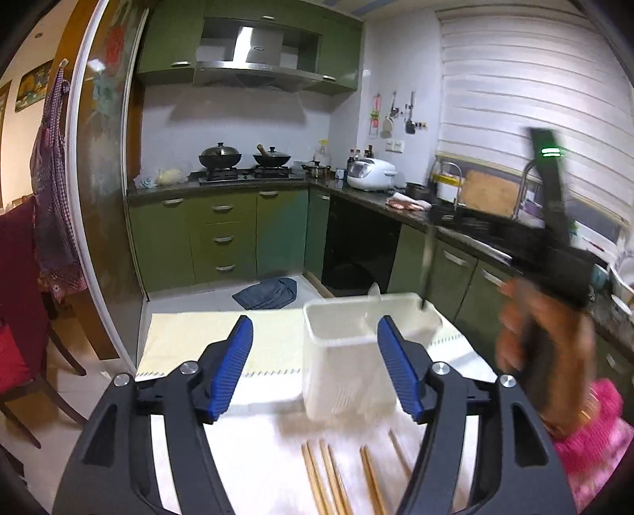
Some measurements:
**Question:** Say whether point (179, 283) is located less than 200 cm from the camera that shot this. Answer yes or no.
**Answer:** yes

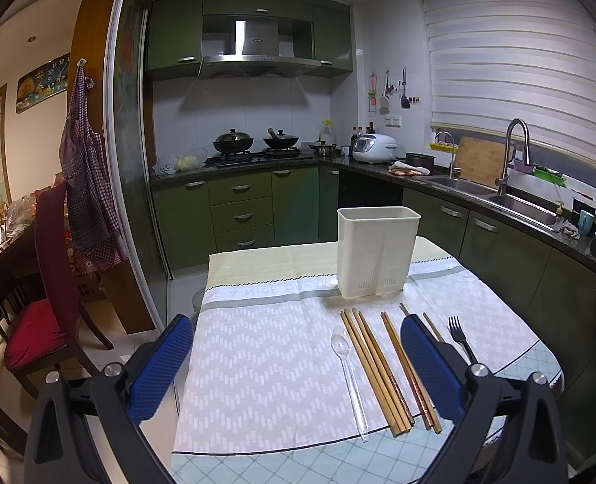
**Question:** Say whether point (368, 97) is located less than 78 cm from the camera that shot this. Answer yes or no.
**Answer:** no

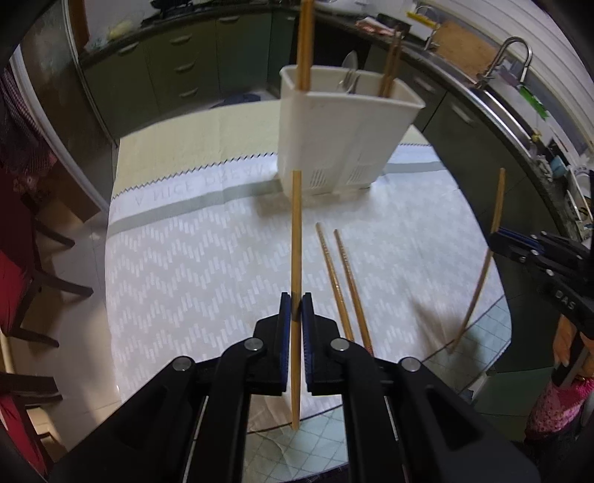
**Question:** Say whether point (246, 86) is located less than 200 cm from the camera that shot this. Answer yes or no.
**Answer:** yes

